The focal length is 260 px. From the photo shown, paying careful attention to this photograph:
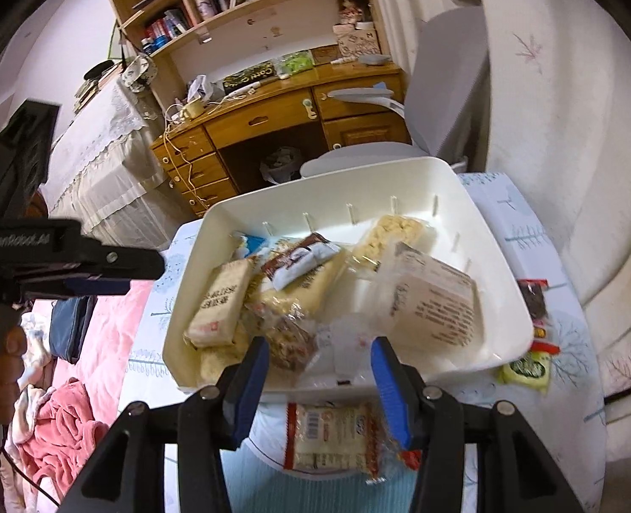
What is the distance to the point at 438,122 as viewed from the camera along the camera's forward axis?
0.48 metres

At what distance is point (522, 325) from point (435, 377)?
81 mm

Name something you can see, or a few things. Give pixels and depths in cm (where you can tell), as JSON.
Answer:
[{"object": "red-and-white packet", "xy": [333, 439], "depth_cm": 18.8}, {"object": "clear nut-cluster bag", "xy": [291, 344]}]

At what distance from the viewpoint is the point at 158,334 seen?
1.108ft

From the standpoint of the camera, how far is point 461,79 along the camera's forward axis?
1.127 ft

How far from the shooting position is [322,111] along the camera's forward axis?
0.92m

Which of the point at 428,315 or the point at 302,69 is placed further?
the point at 302,69

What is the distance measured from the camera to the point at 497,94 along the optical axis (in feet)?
0.90

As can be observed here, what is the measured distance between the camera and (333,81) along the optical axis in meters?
0.81

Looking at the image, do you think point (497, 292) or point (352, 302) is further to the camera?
point (352, 302)

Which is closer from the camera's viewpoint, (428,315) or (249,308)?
(428,315)

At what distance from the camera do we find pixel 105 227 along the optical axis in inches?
50.81

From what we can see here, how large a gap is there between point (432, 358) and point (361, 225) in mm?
212

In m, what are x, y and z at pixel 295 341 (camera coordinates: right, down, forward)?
(-0.017, 0.070, 0.205)

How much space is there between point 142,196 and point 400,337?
1.45 meters

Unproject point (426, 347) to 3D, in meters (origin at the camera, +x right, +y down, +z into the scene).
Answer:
(0.091, 0.073, 0.190)

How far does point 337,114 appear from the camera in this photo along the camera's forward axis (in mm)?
922

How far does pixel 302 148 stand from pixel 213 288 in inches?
56.88
